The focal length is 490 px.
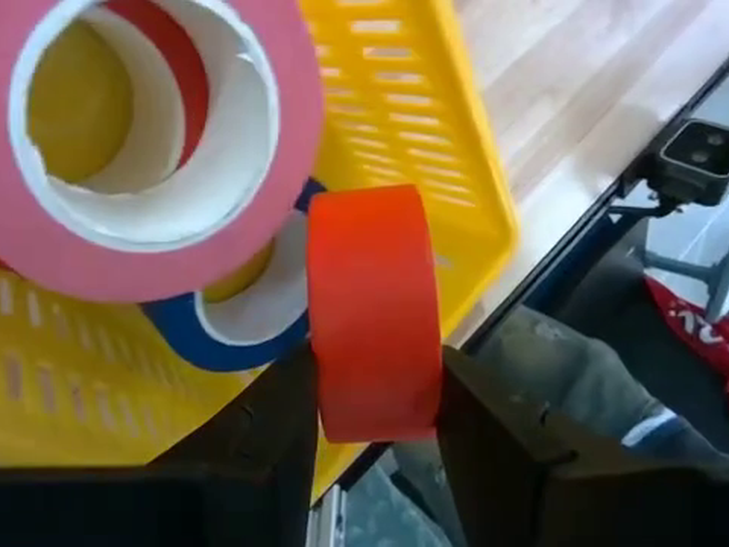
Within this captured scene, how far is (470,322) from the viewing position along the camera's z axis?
0.293 meters

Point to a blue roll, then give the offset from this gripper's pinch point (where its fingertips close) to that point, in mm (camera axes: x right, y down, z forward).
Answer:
[222,325], offset (-48, -3, 45)

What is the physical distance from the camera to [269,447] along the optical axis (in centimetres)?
6.2

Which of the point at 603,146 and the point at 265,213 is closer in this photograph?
the point at 265,213

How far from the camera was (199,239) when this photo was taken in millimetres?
92

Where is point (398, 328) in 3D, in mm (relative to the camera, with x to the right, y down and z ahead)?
(6, 10, 93)

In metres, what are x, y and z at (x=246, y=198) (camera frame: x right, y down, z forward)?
(-0.023, -0.014, 0.094)

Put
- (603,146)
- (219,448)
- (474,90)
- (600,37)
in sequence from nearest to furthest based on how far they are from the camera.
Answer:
(219,448) < (474,90) < (600,37) < (603,146)

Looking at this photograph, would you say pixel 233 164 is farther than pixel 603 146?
No

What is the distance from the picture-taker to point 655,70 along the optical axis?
0.298m

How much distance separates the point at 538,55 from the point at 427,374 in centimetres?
18.2

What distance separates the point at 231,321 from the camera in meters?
0.158

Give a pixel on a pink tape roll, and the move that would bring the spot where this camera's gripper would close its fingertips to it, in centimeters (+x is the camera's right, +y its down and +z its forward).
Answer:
(131, 139), offset (-6.2, -5.5, 1.2)

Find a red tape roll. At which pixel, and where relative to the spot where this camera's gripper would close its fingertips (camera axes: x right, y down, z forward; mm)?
(372,310), offset (-1, -13, -17)

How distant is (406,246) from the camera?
96mm

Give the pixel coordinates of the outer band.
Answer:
(372,365)

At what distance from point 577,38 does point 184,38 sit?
0.675 ft

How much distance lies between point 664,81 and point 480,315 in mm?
184

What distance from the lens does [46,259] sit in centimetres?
7.6

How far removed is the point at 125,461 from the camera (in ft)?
0.345

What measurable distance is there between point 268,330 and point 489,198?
82mm
